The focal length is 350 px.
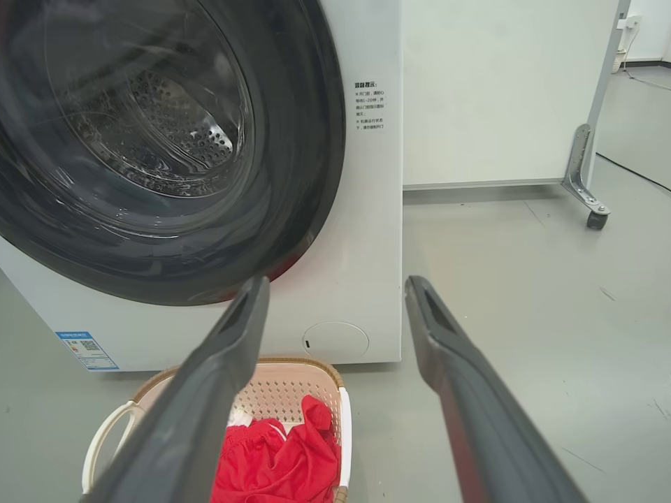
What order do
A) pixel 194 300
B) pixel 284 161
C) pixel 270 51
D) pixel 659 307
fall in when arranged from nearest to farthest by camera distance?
pixel 270 51 < pixel 284 161 < pixel 194 300 < pixel 659 307

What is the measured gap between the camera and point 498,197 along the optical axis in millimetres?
1104

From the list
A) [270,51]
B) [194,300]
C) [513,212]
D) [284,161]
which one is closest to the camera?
[270,51]

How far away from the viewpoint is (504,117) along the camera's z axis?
0.96m

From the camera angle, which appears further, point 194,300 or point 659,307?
point 659,307

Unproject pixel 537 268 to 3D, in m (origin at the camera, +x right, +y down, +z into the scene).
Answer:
(0.472, 0.039, 0.784)

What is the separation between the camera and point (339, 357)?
1.925 feet

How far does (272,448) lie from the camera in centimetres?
46.5

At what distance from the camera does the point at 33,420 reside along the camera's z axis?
25.42 inches

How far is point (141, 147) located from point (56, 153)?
0.352 ft

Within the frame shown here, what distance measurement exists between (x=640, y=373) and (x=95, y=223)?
2.797 ft

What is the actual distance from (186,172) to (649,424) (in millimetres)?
736

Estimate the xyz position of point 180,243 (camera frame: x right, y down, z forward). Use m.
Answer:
(-0.202, -0.010, 0.463)

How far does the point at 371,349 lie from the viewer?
22.67 inches

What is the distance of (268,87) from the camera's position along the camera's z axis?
365 millimetres

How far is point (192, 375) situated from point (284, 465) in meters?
0.45

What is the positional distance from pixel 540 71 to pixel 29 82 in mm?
1051

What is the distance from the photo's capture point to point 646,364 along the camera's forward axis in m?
0.53

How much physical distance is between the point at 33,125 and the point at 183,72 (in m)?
0.20

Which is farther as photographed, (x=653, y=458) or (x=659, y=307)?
(x=659, y=307)

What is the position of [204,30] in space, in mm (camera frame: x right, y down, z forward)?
(-132, -223, 367)

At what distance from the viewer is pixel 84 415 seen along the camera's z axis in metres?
0.64

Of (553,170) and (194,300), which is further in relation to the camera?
(553,170)
